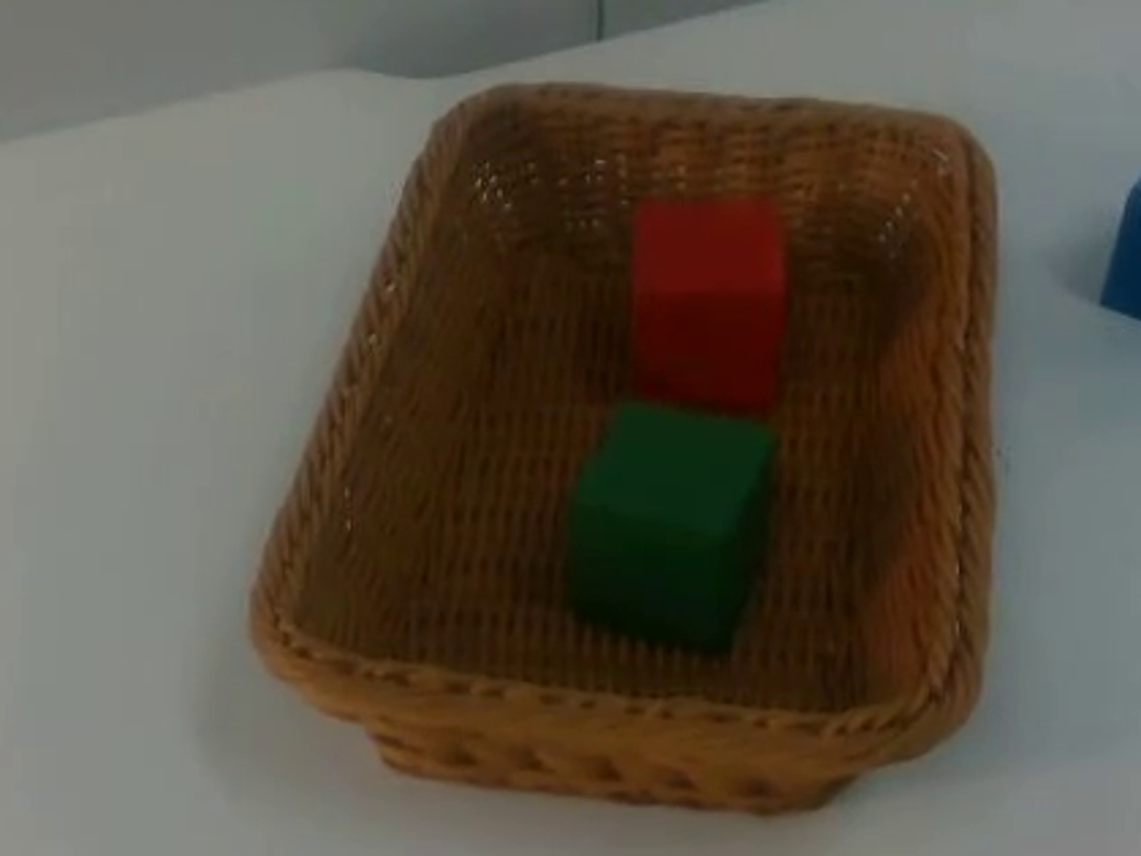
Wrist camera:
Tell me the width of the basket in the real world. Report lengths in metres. 0.193
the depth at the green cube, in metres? 0.467
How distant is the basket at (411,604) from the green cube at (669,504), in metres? 0.093
